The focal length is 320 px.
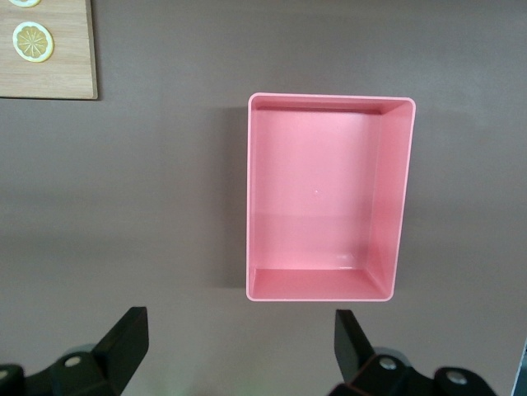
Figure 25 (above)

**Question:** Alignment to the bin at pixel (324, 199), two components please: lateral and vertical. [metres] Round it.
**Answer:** right by 0.12, up by 0.01

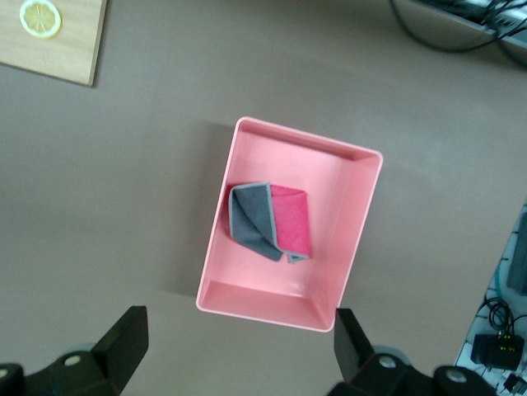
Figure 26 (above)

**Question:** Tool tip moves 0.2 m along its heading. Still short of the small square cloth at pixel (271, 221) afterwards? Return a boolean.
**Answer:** True

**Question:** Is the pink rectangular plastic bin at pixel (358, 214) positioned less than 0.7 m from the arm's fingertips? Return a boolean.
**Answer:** True

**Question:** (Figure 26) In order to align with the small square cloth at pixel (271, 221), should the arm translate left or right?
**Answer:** right

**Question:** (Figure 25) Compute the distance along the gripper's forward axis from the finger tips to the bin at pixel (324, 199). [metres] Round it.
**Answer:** 0.42

